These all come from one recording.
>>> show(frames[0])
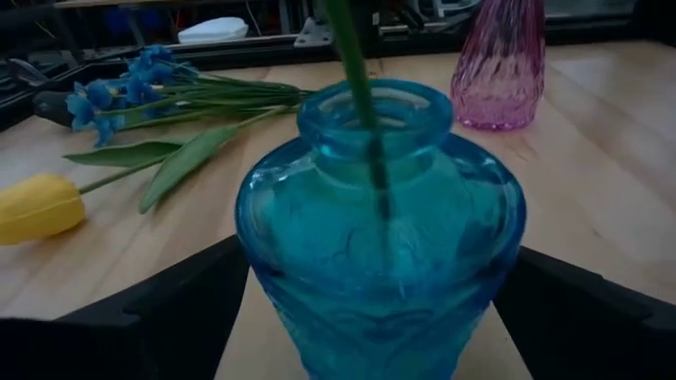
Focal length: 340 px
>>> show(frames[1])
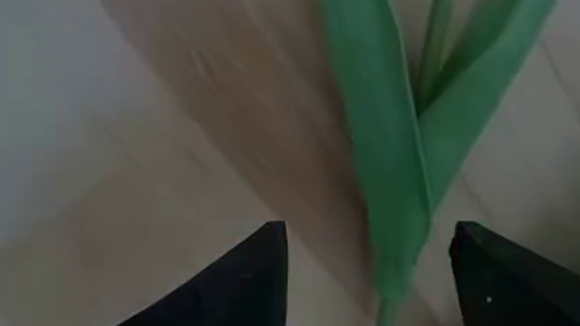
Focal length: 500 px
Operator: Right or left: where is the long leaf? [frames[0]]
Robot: left
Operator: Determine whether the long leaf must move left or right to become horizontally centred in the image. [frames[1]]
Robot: left
